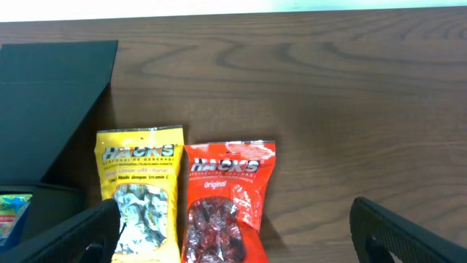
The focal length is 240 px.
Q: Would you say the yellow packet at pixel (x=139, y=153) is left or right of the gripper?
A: left
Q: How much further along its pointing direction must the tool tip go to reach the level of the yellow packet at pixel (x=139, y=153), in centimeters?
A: 18.7 centimeters
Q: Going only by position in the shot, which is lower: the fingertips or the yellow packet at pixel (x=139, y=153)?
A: the fingertips
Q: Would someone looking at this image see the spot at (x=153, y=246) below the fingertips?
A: yes
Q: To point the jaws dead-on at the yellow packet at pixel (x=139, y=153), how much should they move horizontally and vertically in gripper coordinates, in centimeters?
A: left by 11.8 centimeters, then down by 7.9 centimeters
